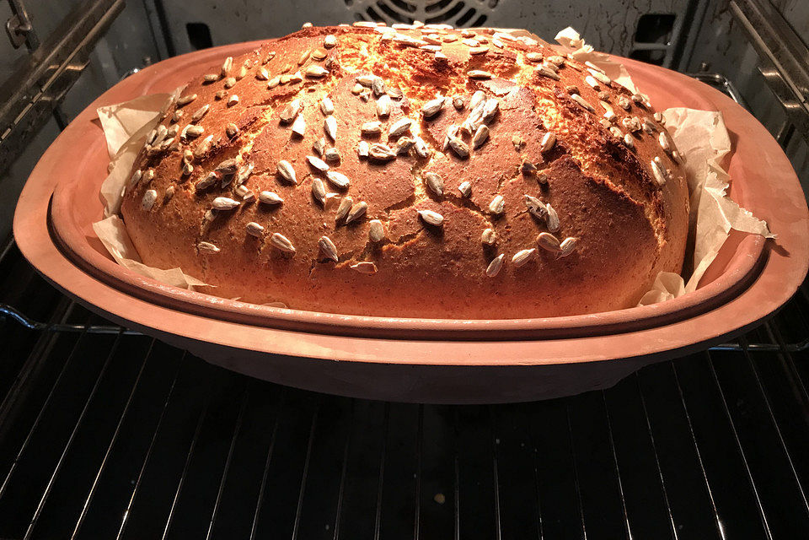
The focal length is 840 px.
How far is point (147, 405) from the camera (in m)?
0.492
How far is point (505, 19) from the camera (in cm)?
55.7
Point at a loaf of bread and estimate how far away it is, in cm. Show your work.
Pixel: (412, 179)
Endpoints: (134, 166), (686, 187)
Span in pixels = √((686 − 134)² + (187 − 166)²) = 552 px
True span ≈ 26.0 cm
Distance from the camera = focal length × true span / span in pixels = 840 × 26.0 / 552 = 39.6 cm
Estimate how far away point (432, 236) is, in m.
0.380
